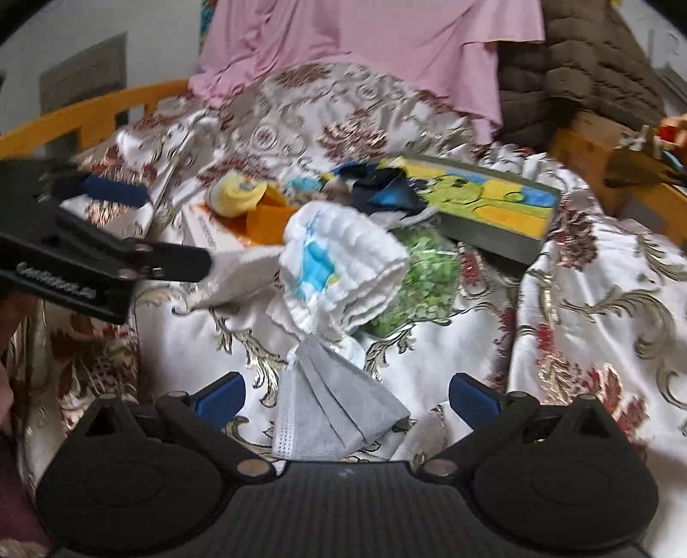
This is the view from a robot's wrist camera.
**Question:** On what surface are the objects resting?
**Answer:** A shiny, floral-patterned bedspread

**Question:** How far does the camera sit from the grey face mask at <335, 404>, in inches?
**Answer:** 7.1

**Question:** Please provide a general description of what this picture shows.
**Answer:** Black gripper parts with blue pads appear in front of an assortment of items, including a grey face mask, a white diaper and a bag of green pieces, with pink fabric and a brown quilted jacket behind them.

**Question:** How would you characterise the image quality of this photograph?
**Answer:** Somewhat soft and lacking fine detail

